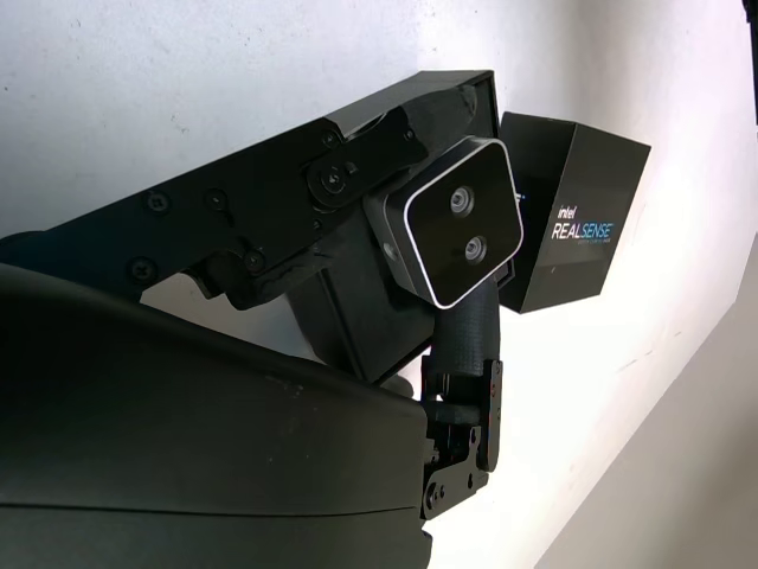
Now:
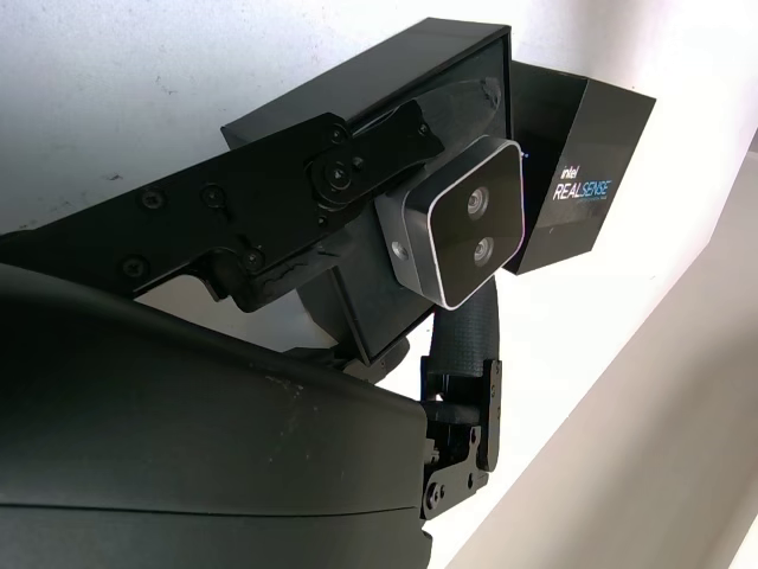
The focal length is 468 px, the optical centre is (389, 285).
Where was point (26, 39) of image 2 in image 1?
[63, 83]
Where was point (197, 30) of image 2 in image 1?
[209, 78]
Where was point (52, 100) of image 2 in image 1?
[80, 134]
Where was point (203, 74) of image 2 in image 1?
[213, 115]
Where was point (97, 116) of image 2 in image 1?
[117, 149]
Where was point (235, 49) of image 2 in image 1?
[242, 94]
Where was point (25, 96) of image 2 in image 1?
[57, 130]
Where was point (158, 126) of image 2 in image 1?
[170, 159]
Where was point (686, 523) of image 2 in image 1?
out of view
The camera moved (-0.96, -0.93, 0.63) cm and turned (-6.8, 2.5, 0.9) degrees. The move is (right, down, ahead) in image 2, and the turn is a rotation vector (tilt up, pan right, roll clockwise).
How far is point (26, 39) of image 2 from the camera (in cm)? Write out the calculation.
In image 1: (63, 83)
Lens distortion: small
Without the rotation = (63, 83) rotated by (6.8, -2.5, -0.9) degrees = (6, 11)
Shift in y = 11 − 39 = -28 px
Pixels from centre = 11 − 285 = -274 px
Depth = (focal length × move down − pixels from centre × move ahead) / shift = (468 × (-0.93) − (-274) × 0.63) / (-28) = (-435.24 − (-172.62)) / (-28) = -262.62 / (-28) = 9.4 cm
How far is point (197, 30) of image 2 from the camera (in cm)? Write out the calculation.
In image 1: (209, 78)
Lens distortion: small
Without the rotation = (209, 78) rotated by (6.8, -2.5, -0.9) degrees = (169, 6)
Shift in x = 169 − 197 = -28 px
Pixels from centre = 169 − 389 = -220 px
Depth = (focal length × move right − pixels from centre × move ahead) / shift = (468 × (-0.96) − (-220) × 0.63) / (-28) = (-449.28 − (-138.6)) / (-28) = -310.68 / (-28) = 11.1 cm
